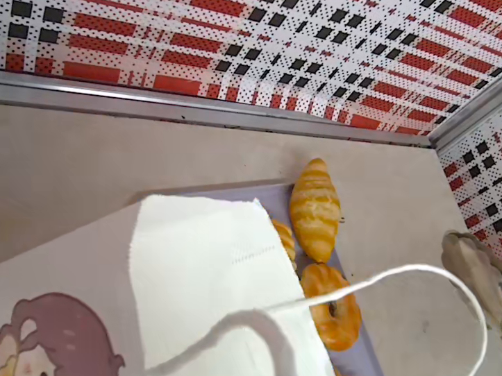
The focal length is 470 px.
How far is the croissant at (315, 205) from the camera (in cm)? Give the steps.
True size ≈ 13.4 cm
Edge pixels: (315, 159), (315, 260)
Apparent size = 260 - 159 = 101 px
Depth = focal length * true size / apparent size = 470 * 13.4 / 101 = 62.4 cm
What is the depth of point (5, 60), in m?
0.55
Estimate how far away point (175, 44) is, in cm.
60.8
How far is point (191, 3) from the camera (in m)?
0.55
